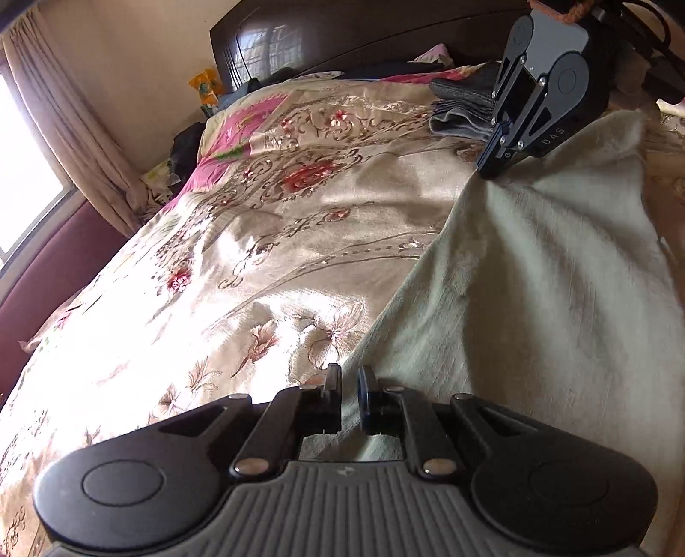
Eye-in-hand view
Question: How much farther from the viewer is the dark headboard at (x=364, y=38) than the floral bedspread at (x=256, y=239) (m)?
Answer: 0.284 meters

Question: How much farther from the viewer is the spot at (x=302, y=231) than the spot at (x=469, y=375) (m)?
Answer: 0.232 meters

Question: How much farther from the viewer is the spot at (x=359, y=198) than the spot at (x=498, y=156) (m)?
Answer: 0.159 meters

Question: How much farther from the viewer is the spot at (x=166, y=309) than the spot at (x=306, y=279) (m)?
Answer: 0.094 meters

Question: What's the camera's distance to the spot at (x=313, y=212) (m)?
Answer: 0.396 meters

